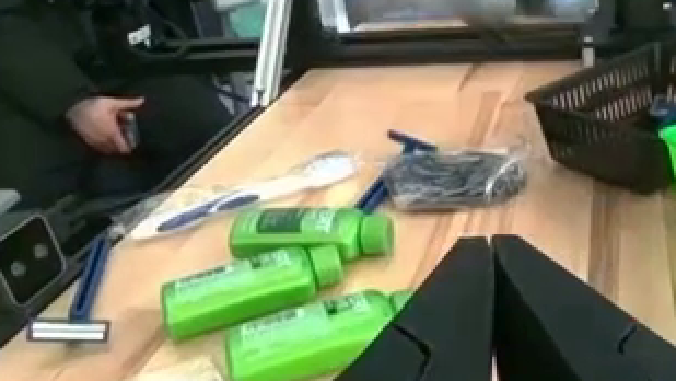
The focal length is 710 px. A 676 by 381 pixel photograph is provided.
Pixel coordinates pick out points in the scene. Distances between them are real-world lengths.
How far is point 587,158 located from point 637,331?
43.7cm

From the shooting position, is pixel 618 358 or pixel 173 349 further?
pixel 173 349

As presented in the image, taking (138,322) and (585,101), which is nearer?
(138,322)

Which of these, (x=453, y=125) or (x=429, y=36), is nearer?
(x=453, y=125)

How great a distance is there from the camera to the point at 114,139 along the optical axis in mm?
1502

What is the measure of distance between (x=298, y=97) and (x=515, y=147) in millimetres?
271

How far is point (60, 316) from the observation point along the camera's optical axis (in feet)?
1.460

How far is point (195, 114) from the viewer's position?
145.1cm

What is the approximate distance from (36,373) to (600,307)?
1.263 feet

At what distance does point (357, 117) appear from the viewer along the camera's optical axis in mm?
668

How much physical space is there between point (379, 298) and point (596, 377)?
306mm

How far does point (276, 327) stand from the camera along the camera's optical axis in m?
0.358

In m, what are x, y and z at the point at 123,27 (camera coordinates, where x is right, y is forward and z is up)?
(-0.262, 0.910, 0.204)

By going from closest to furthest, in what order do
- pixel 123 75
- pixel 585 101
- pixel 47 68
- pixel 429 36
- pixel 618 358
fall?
pixel 618 358 → pixel 585 101 → pixel 429 36 → pixel 123 75 → pixel 47 68

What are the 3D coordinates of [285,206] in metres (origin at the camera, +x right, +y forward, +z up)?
(-0.035, 0.520, -0.011)

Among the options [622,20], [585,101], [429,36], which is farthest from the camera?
[429,36]

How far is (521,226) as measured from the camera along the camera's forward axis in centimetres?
44.7

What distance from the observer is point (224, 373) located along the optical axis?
37.1cm

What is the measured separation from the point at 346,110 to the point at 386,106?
3.8cm

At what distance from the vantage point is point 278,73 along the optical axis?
757 mm

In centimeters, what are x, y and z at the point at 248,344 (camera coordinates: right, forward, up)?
(-4.1, 35.3, -7.3)

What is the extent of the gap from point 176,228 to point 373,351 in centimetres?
46.5

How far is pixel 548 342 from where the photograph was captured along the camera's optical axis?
0.071 m
